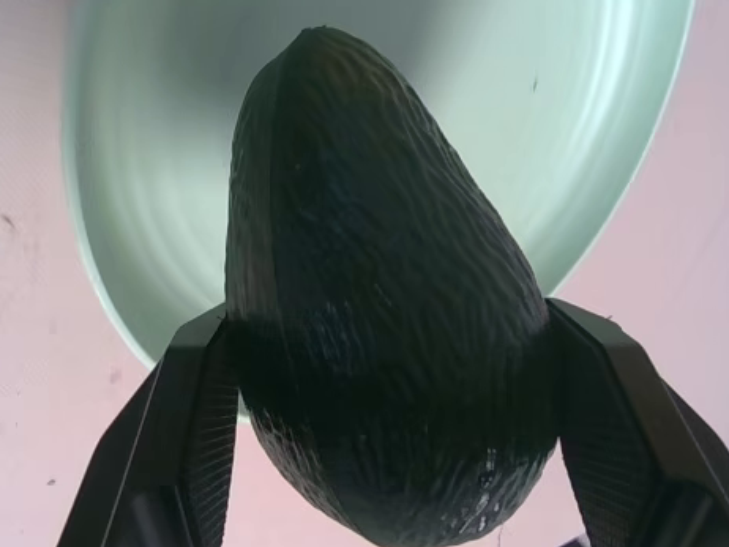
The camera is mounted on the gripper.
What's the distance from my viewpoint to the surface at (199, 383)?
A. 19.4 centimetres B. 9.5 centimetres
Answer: B.
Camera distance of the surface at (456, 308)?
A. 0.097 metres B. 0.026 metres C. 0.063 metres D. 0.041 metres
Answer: A.
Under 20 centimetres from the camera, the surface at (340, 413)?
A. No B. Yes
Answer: B.
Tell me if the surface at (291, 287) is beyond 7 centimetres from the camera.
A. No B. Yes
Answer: B.
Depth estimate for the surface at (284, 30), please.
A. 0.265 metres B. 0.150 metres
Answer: B.
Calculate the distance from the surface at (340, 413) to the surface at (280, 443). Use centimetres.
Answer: 1.7 centimetres
